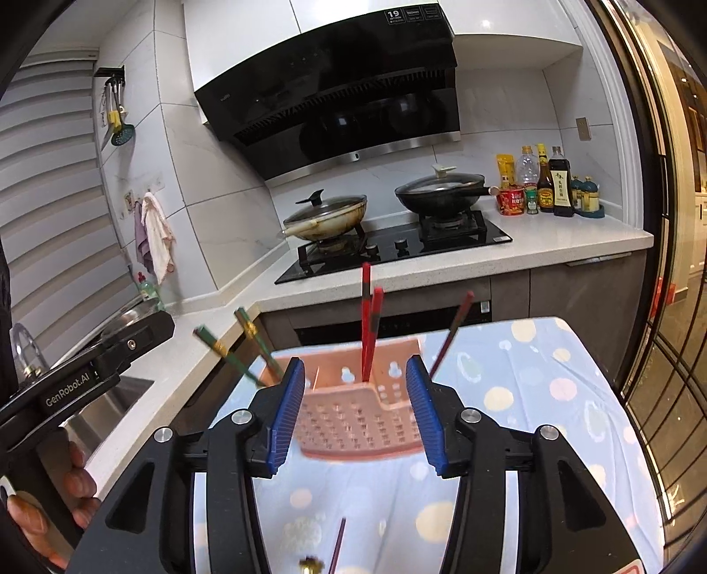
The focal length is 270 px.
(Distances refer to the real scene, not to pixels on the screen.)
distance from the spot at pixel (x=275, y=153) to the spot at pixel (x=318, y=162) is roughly 19 cm
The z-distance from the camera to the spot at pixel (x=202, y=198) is 79 cm.
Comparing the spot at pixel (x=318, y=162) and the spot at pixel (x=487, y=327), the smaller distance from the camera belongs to the spot at pixel (x=487, y=327).
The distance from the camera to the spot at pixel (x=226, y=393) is 62 cm.
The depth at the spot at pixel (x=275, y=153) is 103 cm.
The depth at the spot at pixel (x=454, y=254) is 72 cm.
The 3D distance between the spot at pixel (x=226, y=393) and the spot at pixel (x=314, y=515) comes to 46 cm.
